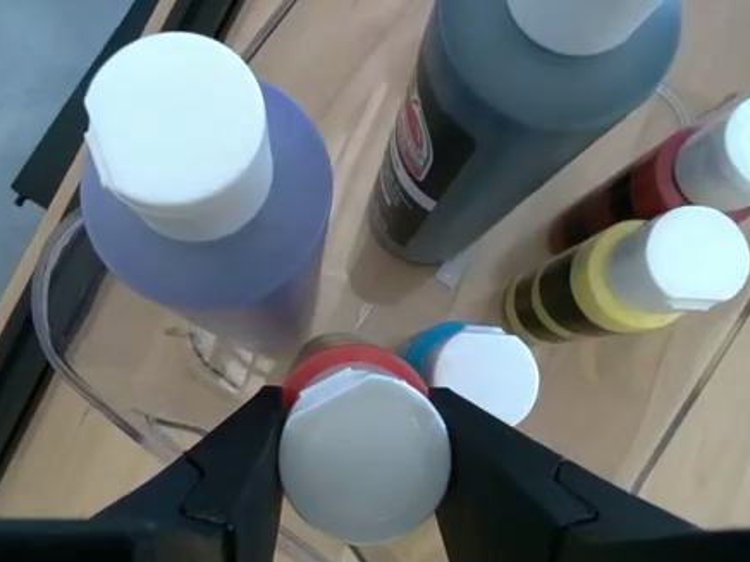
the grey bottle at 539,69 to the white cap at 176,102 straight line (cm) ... 7.1
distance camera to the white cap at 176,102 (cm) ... 8.0
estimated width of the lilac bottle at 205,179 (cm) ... 4.6
